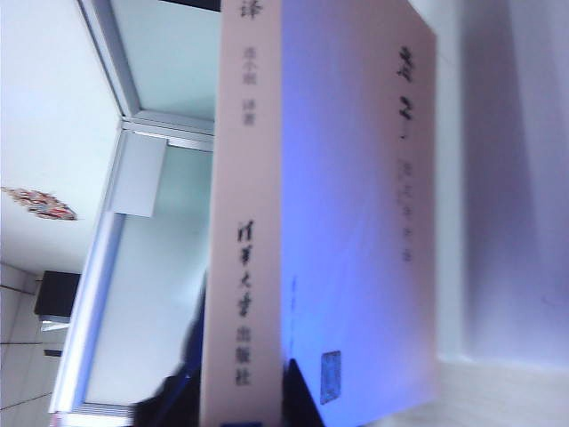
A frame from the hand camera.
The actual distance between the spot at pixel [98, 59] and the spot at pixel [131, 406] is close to 577 millimeters.
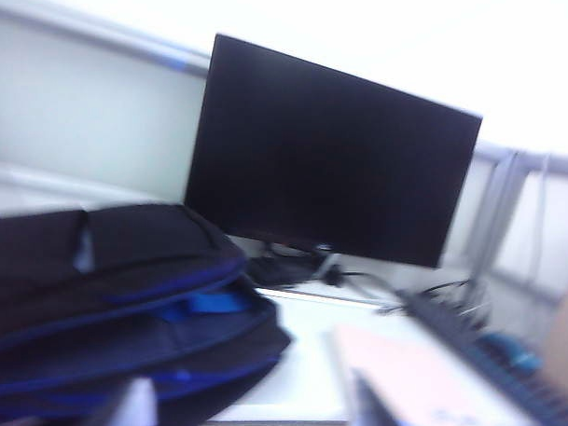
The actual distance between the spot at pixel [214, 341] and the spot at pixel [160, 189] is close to 475 millimeters.
